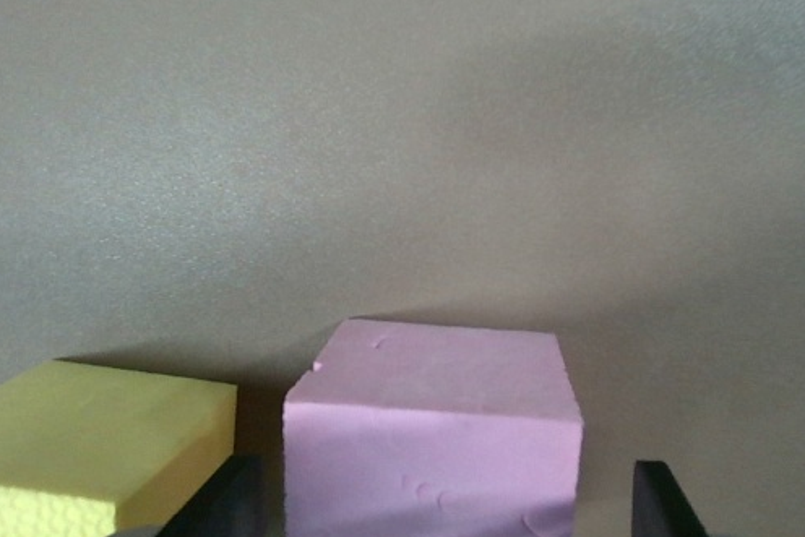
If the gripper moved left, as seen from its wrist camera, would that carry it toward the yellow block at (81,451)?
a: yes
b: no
a
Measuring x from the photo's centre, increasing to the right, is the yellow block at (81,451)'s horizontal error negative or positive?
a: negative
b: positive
a
